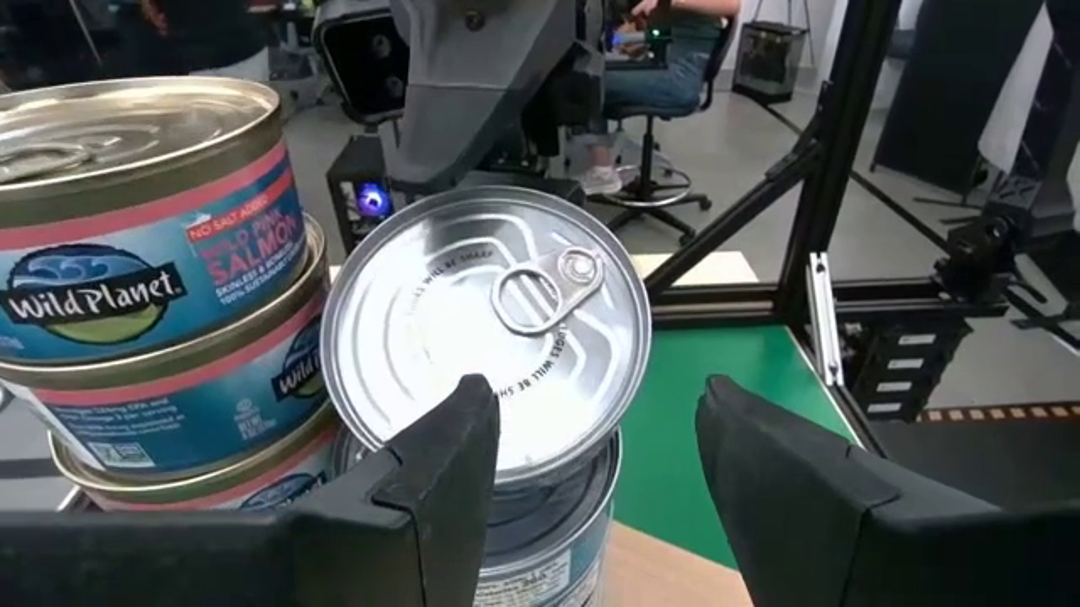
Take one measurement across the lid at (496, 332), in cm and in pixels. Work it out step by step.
Physical size ≈ 8.0 cm
Opposite edges: (334, 285), (642, 374)
Size in the image = √((642 − 334)² + (374 − 285)²) = 321 px
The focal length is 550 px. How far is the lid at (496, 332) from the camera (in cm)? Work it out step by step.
Distance from the camera = focal length × physical size ÷ size in the image = 550 × 8.0 ÷ 321 = 13.7 cm
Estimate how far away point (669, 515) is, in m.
0.48
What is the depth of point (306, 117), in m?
4.25
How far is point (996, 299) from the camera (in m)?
0.68
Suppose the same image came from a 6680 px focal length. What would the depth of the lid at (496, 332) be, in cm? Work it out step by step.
Distance from the camera = focal length × physical size ÷ size in the image = 6680 × 8.0 ÷ 321 = 166.5 cm
